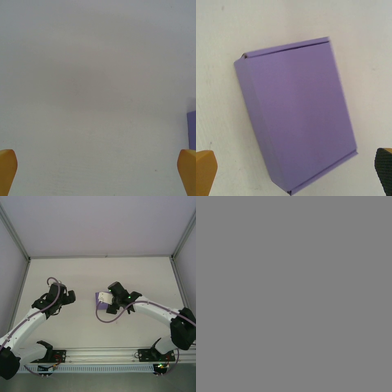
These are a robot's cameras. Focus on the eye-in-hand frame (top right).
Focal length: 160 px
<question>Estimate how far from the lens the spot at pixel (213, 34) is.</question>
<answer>Looks like 17.0 centimeters.</answer>
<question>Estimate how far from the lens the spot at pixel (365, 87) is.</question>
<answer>Looks like 26.2 centimeters.</answer>
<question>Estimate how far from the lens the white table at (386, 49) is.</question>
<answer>Looks like 28.4 centimeters.</answer>
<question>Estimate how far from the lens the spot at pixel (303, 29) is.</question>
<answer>Looks like 21.4 centimeters.</answer>
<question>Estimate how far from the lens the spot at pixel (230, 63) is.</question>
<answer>Looks like 17.7 centimeters.</answer>
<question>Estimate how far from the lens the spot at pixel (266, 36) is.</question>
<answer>Looks like 19.3 centimeters.</answer>
